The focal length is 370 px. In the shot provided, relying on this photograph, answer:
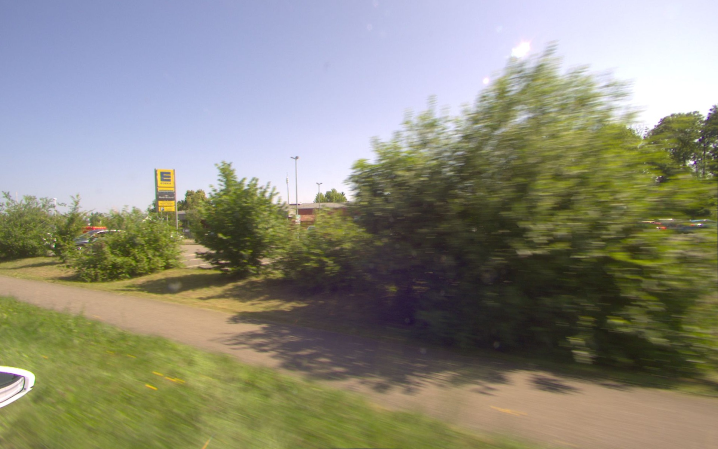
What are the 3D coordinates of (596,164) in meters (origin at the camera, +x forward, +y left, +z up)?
(5.14, -3.32, 0.90)

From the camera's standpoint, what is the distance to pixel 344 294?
904 cm

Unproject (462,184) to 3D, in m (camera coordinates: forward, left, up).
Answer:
(5.98, -1.67, 0.73)

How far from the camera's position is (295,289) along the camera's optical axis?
980 centimetres

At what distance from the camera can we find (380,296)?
7575mm

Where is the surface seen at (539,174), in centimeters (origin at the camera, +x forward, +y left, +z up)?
(485, -238, 72)

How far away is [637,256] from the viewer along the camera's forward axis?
5.40 m

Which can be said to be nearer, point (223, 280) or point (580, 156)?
point (580, 156)

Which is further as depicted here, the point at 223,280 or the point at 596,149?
the point at 223,280

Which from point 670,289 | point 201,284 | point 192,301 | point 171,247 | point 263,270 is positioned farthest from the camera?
point 171,247

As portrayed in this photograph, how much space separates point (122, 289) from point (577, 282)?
446 inches

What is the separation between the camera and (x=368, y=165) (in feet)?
24.9

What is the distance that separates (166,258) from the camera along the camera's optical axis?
49.6 ft

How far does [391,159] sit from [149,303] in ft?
21.0

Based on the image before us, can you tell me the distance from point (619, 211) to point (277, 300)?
7.12 m

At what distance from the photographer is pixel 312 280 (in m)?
9.36

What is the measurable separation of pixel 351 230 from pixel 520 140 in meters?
5.03

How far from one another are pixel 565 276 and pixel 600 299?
0.50m

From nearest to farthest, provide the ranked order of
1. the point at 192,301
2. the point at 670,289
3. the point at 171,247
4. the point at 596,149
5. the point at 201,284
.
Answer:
the point at 670,289 < the point at 596,149 < the point at 192,301 < the point at 201,284 < the point at 171,247

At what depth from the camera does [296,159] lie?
36.6 metres

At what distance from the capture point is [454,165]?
6.19m

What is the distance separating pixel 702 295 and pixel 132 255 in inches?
631

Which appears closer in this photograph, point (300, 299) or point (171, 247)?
point (300, 299)
